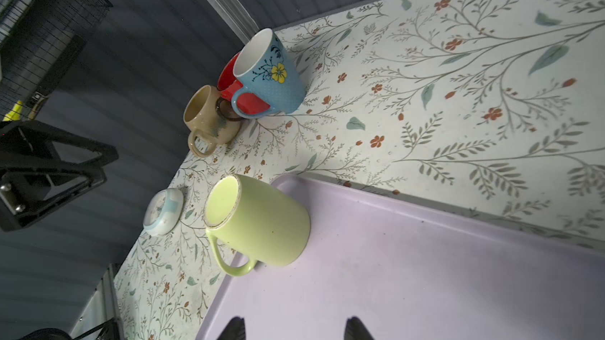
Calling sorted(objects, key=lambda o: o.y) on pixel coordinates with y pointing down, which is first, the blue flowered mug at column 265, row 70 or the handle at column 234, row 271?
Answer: The blue flowered mug.
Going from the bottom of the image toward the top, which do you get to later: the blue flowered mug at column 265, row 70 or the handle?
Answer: The blue flowered mug.
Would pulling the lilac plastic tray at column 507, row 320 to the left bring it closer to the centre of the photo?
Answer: Yes.
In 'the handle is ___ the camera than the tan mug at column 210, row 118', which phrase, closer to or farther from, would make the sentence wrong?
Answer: Farther from.
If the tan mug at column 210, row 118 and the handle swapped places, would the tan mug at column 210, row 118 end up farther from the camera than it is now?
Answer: No.
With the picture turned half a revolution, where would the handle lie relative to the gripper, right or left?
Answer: Right.
